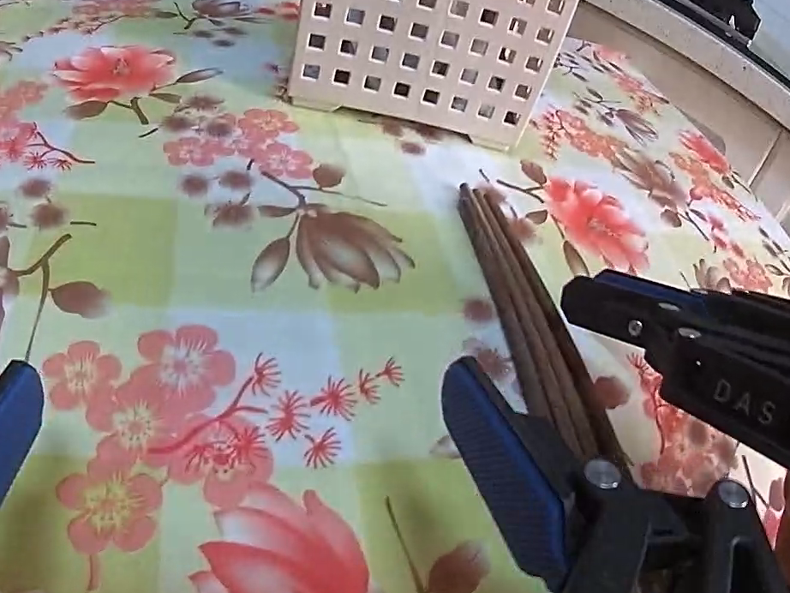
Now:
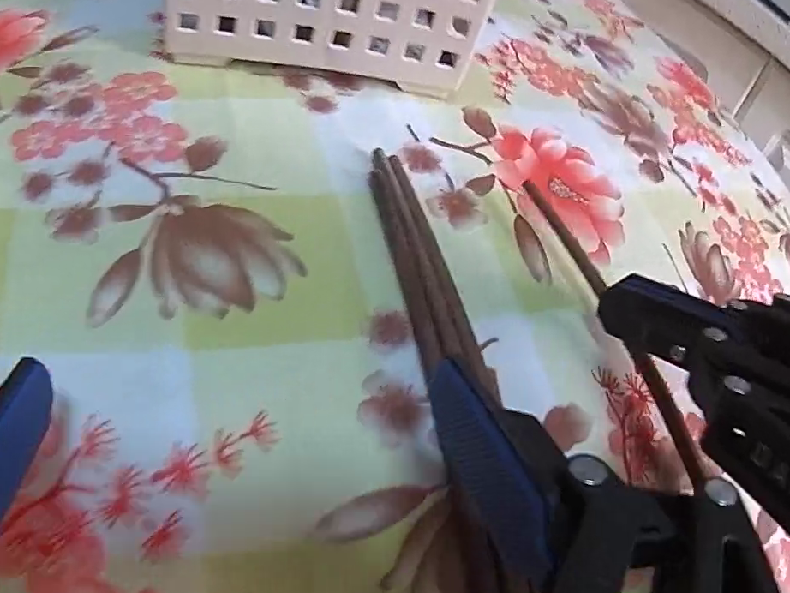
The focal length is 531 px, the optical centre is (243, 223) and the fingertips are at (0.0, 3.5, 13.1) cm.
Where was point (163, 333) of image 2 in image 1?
[311, 299]
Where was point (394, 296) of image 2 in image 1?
[482, 288]
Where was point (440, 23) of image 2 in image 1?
[508, 89]
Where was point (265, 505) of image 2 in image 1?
[397, 427]
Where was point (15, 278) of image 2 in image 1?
[183, 251]
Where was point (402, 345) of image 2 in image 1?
[489, 322]
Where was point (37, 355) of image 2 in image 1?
[206, 309]
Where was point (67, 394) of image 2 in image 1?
[236, 338]
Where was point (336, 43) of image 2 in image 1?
[426, 100]
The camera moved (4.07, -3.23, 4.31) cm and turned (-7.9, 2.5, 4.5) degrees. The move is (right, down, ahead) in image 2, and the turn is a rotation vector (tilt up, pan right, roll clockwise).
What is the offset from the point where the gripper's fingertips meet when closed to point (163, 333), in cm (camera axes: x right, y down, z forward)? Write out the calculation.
Match in image 1: (311, 299)
Lens distortion: small
With the camera's turn undone = (311, 299) rotated by (7.9, -2.5, -4.5) degrees = (290, 221)
Shift in x = 290 − 163 = 127 px
Pixels from centre = 290 − 243 = 47 px
Depth = (focal length × move right − pixels from centre × move ahead) ÷ shift = (531 × 4.07 − 47 × 4.31) ÷ 127 = (2161.17 − 202.57) ÷ 127 = 1958.6 ÷ 127 = 15.4 cm
Right of the camera = (x − centre x) × depth ÷ focal length = (163 − 243) × 15.4 ÷ 531 = -2.3 cm
Down from the camera = (y − centre y) × depth ÷ focal length = (333 − 223) × 15.4 ÷ 531 = 3.2 cm
From the fingertips = (right, down, depth) − fingertips = (-2.3, 3.2, 15.4) − (0.0, 3.5, 13.1) = (-2.3, -0.3, 2.3) cm
Between the fingers? no
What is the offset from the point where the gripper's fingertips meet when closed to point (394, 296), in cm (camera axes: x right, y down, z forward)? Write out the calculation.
Match in image 1: (482, 288)
Lens distortion: large, but it mostly cancels out here
With the camera's turn undone = (482, 288) rotated by (7.9, -2.5, -4.5) degrees = (455, 196)
Shift in y = 196 − 296 = -100 px
Pixels from centre = 196 − 223 = -27 px
Depth = (focal length × move down − pixels from centre × move ahead) ÷ shift = (531 × (-3.23) − (-27) × 4.31) ÷ (-100) = (-1715.13 − (-116.37)) ÷ (-100) = -1598.76 ÷ (-100) = 16.0 cm
Right of the camera ≈ 4.7 cm
Down from the camera ≈ 2.3 cm
From the fingertips = (right, down, depth) − fingertips = (4.7, 2.3, 16.0) − (0.0, 3.5, 13.1) = (4.7, -1.2, 2.9) cm
Between the fingers? no
